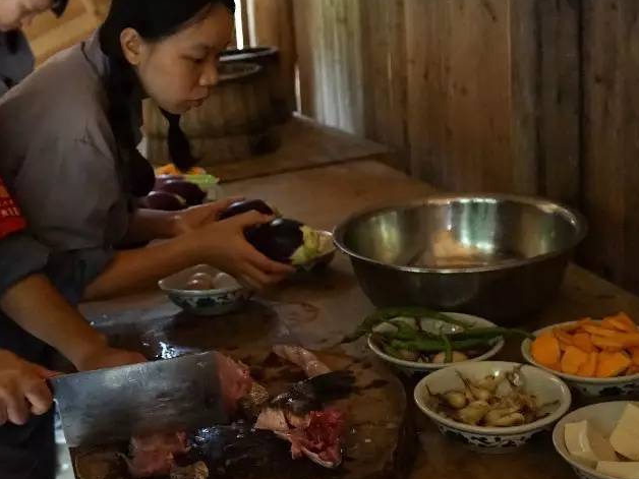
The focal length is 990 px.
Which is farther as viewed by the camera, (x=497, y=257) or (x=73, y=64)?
(x=497, y=257)

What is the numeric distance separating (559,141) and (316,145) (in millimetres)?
1318

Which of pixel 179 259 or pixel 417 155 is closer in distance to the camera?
pixel 179 259

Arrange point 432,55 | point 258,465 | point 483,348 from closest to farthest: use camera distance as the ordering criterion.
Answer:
1. point 258,465
2. point 483,348
3. point 432,55

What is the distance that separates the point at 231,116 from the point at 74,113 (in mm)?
1664

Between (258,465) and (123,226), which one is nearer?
(258,465)

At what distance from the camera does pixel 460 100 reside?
120 inches

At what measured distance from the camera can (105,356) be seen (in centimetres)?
164

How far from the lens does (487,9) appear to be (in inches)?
111

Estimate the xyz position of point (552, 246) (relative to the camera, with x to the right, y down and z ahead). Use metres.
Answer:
(0.47, 0.01, 2.09)

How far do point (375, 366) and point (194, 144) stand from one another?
6.30 feet

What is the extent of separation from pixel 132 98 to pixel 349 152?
1656mm

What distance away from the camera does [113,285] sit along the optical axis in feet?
6.17

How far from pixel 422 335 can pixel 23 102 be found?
860 millimetres

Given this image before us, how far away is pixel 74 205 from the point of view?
180cm

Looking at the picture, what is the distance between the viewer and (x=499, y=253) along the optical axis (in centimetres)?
220

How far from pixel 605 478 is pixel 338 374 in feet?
1.39

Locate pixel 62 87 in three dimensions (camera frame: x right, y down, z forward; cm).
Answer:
(-48, -29, 182)

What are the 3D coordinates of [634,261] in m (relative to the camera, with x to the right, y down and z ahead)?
(0.71, 0.05, 2.37)

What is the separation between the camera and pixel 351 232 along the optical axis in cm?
212

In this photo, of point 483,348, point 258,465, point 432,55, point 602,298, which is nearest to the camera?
point 258,465

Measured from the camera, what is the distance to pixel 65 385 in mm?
1371

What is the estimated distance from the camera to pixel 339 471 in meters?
1.33
